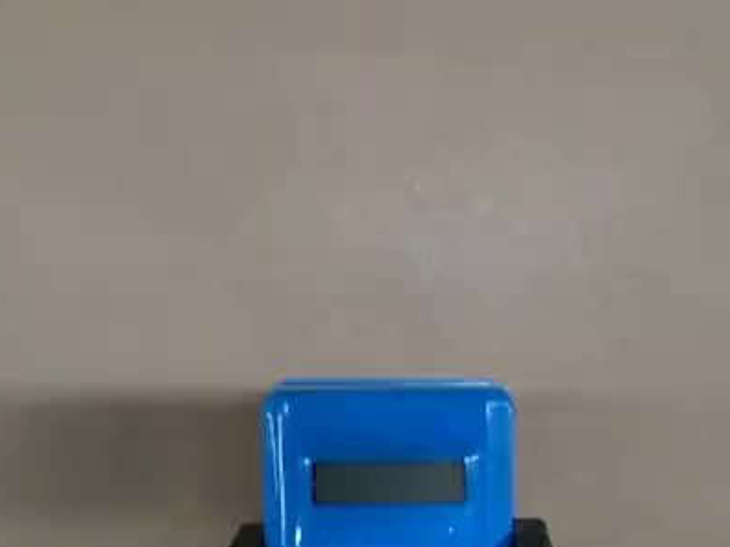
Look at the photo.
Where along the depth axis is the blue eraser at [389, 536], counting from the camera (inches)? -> 5.5 inches
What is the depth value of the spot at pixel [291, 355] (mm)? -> 201 millimetres
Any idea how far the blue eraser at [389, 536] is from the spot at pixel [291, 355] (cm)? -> 7.3 centimetres
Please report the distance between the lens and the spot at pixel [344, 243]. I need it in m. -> 0.203 metres
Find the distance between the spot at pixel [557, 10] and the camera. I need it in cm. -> 21.0 centimetres
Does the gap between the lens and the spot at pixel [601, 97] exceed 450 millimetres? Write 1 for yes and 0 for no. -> 0
